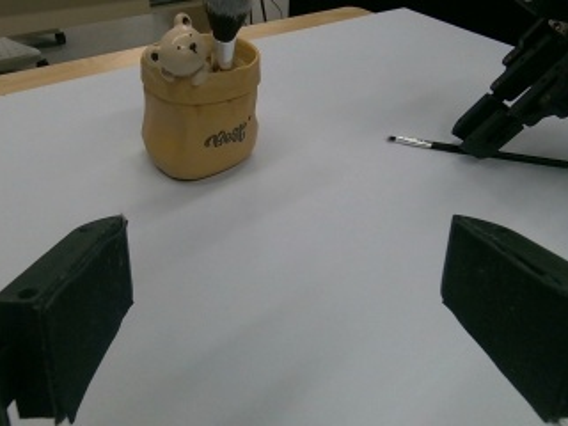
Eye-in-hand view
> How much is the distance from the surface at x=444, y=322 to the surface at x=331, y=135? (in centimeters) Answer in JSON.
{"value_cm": 18.3}
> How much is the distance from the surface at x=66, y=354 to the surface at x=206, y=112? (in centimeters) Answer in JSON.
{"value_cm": 19.6}
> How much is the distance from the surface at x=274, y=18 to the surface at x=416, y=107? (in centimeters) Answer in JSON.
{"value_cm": 177.6}
